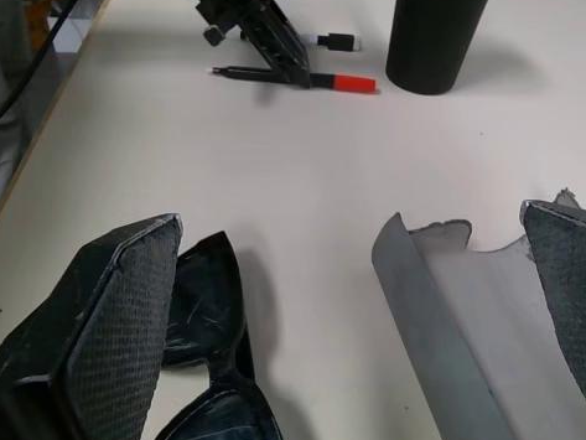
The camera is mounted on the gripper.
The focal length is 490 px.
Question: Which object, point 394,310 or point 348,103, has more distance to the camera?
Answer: point 348,103

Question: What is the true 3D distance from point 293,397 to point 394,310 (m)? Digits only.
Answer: 0.06

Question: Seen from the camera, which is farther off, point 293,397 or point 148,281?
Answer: point 293,397

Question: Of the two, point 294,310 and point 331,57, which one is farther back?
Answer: point 331,57

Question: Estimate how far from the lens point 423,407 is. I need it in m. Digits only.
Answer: 0.21

